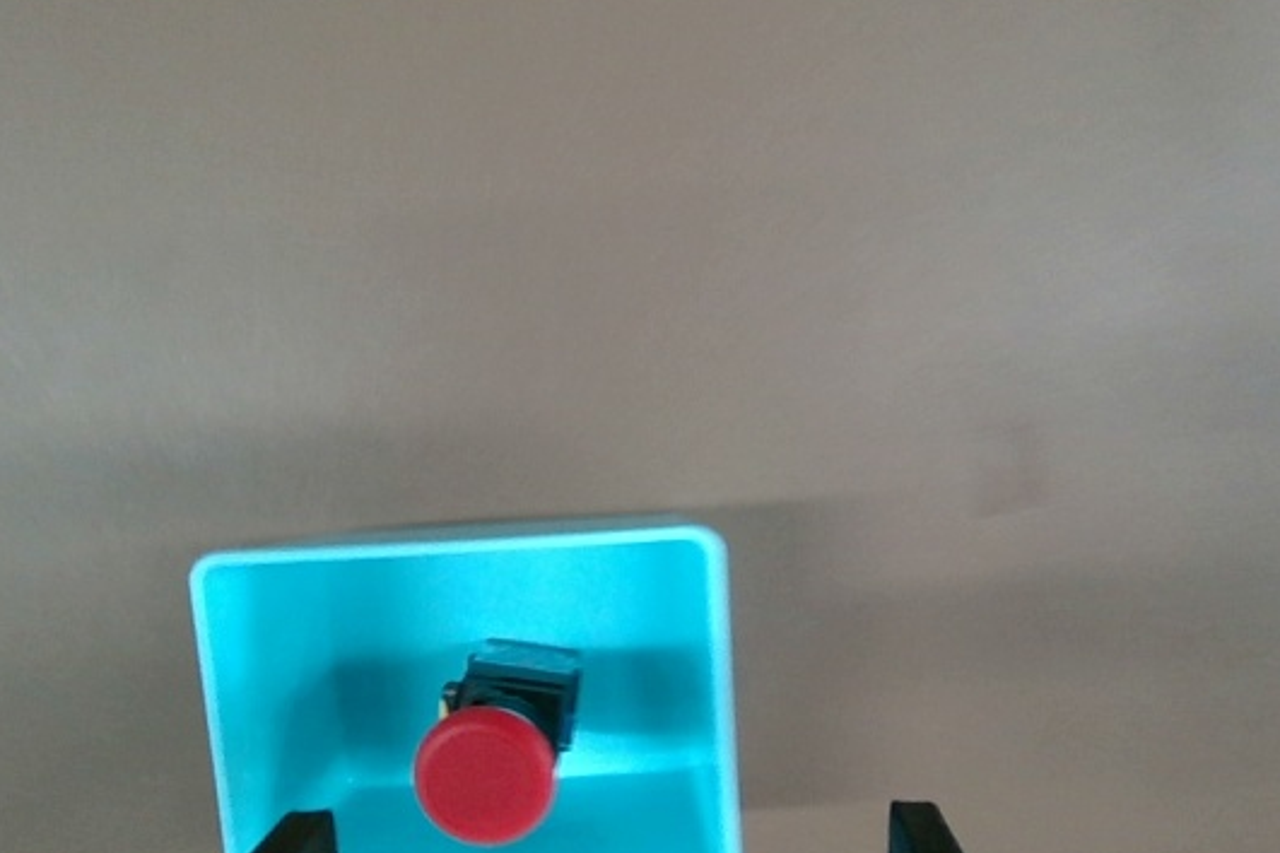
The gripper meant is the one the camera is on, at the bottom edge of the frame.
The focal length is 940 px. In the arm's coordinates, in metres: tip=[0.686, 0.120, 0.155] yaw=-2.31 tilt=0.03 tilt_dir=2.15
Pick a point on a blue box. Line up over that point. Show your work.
Blue box: pixel (329, 639)
Going straight down, the gripper lands at: (652, 600)
Gap right in the image ~ -0.112 m
Gap up in the image ~ -0.011 m
Image right, in the arm's axes = (cos(yaw), sin(yaw)) = (cos(-2.31), sin(-2.31)) = (-0.674, -0.739)
Image up, in the arm's axes = (-sin(yaw), cos(yaw)) = (0.739, -0.674)
Move = gap right * image right + gap up * image up = -0.112 * (-0.674, -0.739) + (-0.011) * (0.739, -0.674) = (0.067, 0.090) m
New position = tip + move = (0.686, 0.120) + (0.067, 0.090) = (0.753, 0.210) m
Distance to move = sqrt(0.067**2 + 0.090**2) = 0.112 m
Lined up already (within 0.02 m)? 0.112 >= 0.02, so no
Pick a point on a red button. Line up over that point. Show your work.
Red button: pixel (485, 784)
Going straight down, the gripper lands at: (652, 600)
Gap right in the image ~ -0.042 m
Gap up in the image ~ -0.029 m
Image right, in the arm's axes = (cos(yaw), sin(yaw)) = (cos(-2.31), sin(-2.31)) = (-0.674, -0.739)
Image up, in the arm's axes = (-sin(yaw), cos(yaw)) = (0.739, -0.674)
Move = gap right * image right + gap up * image up = -0.042 * (-0.674, -0.739) + (-0.029) * (0.739, -0.674) = (0.007, 0.051) m
New position = tip + move = (0.686, 0.120) + (0.007, 0.051) = (0.693, 0.171) m
Distance to move = sqrt(0.007**2 + 0.051**2) = 0.051 m
Lined up already (within 0.02 m)? 0.051 >= 0.02, so no
